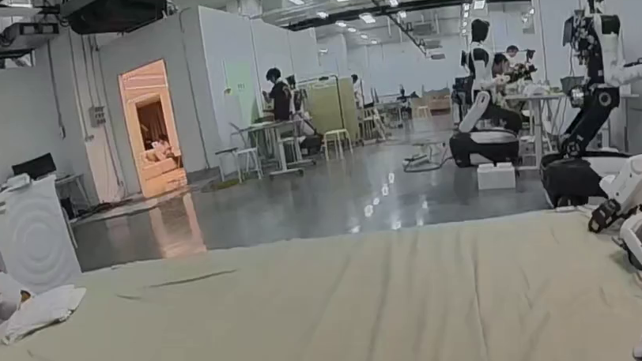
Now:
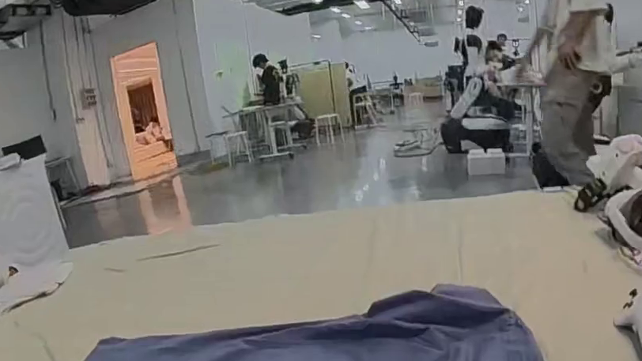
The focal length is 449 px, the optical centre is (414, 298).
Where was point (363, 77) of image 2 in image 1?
[370, 91]
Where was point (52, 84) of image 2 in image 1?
[61, 102]
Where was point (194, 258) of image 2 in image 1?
[207, 286]
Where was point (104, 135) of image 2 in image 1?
[114, 152]
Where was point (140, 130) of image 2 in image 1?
[149, 147]
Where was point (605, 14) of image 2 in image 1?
[611, 26]
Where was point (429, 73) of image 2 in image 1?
[436, 86]
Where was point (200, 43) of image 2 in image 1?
[208, 60]
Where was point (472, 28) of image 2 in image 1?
[478, 41]
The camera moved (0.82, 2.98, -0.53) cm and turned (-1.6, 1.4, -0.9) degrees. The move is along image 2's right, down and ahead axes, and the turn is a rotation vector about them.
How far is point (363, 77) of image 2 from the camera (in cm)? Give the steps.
Same point in image 1: (370, 91)
Lens distortion: too large to triangulate
Depth ≈ 660.7 cm
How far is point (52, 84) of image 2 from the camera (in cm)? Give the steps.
Same point in image 1: (61, 102)
Lens distortion: too large to triangulate
Depth ≈ 517.0 cm
